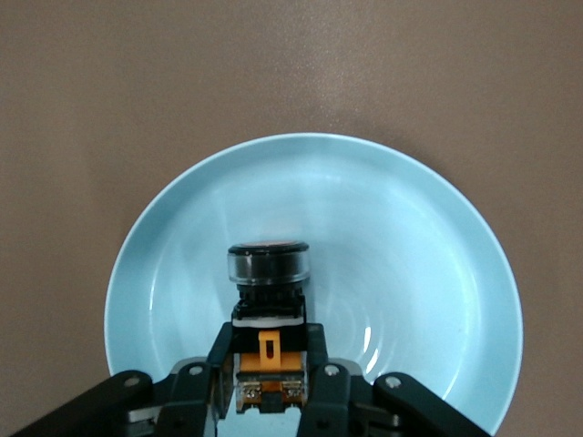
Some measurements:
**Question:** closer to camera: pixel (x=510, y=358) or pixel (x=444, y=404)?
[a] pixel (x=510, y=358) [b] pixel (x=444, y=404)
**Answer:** [b] pixel (x=444, y=404)

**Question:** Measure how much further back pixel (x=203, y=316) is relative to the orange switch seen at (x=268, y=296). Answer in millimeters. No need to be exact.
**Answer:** 28 millimeters

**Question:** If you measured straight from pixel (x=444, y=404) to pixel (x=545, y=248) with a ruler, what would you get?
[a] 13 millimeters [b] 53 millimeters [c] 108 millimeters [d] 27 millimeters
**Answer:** [c] 108 millimeters

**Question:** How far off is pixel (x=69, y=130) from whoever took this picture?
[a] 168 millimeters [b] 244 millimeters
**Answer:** [a] 168 millimeters

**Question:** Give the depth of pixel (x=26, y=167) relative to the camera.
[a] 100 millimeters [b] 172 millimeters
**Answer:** [b] 172 millimeters

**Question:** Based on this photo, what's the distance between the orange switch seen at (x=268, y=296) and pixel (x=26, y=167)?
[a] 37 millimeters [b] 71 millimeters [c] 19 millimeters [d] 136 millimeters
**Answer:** [d] 136 millimeters

